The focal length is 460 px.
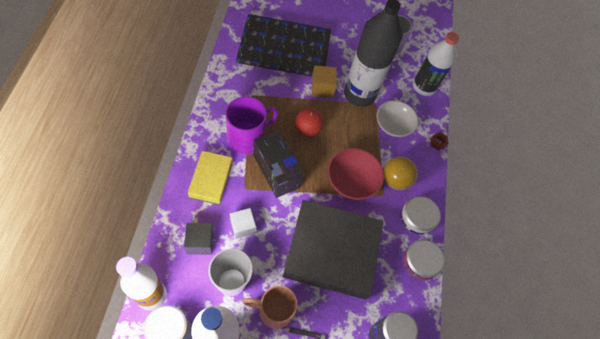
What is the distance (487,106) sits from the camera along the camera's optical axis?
2.05 meters

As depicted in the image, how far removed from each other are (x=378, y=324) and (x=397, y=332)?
5.2cm

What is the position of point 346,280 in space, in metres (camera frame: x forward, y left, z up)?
(0.955, -0.095, -0.228)

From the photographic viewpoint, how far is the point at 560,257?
5.774 ft

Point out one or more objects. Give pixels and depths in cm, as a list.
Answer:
- bottle (216,324): 65.2 cm
- pencil (305,332): 93.9 cm
- cube (199,239): 95.7 cm

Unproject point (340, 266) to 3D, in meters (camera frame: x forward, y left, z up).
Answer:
(0.966, -0.085, -0.202)

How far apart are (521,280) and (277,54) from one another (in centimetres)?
122.0

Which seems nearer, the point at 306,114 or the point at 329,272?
the point at 329,272

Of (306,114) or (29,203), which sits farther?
(306,114)

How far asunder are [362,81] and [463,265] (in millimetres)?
927

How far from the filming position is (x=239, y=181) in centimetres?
108.3

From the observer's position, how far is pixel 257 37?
1.26m

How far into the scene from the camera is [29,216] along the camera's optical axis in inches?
36.56

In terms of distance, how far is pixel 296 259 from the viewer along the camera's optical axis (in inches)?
37.90

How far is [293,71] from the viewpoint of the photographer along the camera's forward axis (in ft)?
4.05

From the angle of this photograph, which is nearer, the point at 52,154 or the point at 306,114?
the point at 52,154

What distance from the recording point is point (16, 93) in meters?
0.81

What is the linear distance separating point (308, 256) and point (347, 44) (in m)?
0.64
